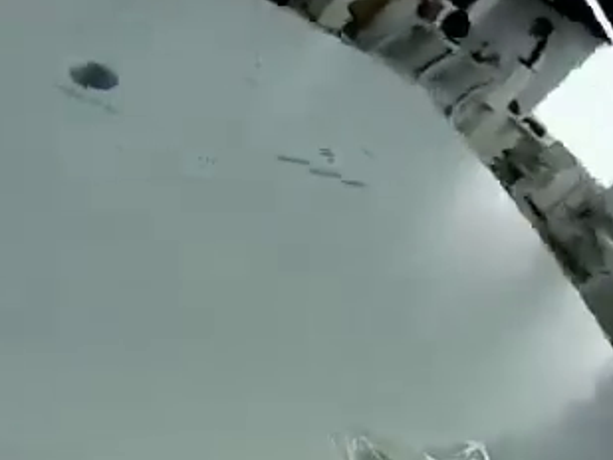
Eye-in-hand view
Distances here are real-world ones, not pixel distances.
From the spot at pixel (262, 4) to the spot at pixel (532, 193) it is 4.232 m.
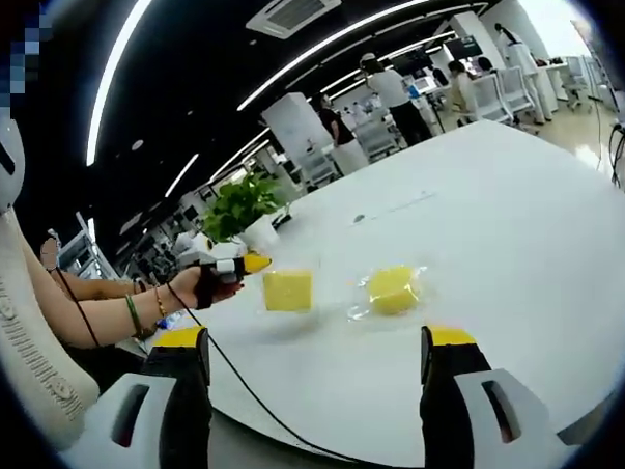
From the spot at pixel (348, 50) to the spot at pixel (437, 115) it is 3.265 m.
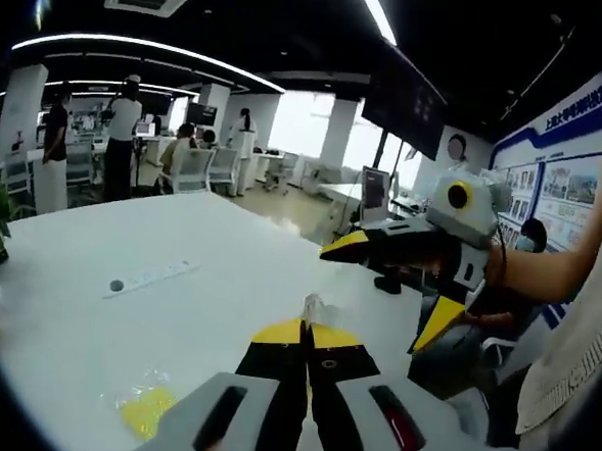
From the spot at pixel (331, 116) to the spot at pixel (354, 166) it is 1.382 m.
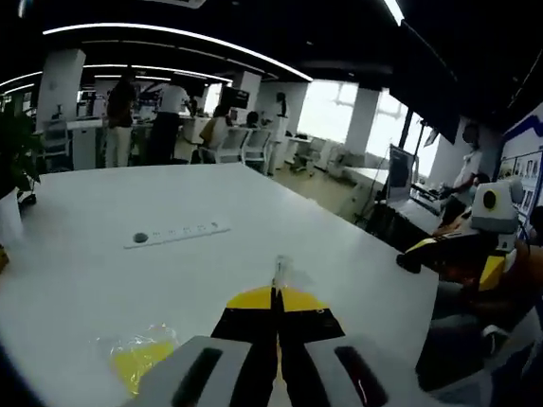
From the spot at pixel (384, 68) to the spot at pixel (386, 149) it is 1.909 m.
